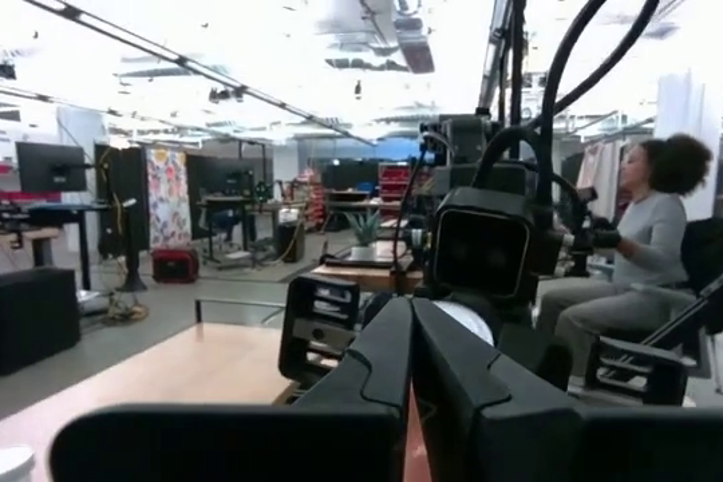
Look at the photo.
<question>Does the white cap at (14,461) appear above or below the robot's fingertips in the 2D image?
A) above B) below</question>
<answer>B</answer>
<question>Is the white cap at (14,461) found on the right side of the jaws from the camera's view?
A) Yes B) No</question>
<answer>B</answer>
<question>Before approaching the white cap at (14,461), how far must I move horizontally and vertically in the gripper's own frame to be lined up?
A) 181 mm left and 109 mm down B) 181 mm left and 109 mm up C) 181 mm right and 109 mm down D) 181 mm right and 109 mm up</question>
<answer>A</answer>
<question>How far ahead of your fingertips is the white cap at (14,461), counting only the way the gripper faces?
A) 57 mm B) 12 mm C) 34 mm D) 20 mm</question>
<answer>A</answer>
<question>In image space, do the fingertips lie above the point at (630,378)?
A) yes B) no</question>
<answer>A</answer>
